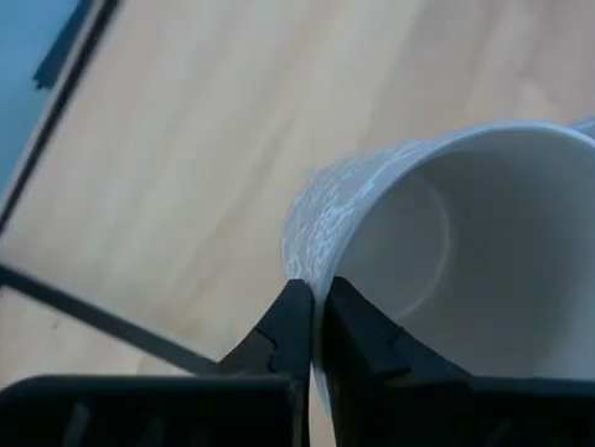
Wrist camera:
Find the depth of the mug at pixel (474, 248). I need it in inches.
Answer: 6.5 in
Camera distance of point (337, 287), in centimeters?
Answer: 9.7 cm
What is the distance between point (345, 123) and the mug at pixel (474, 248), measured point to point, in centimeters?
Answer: 15.0 cm
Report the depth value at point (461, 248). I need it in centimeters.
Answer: 17.0 cm
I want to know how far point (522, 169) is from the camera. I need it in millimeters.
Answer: 132 mm
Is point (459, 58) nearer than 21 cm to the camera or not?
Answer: no
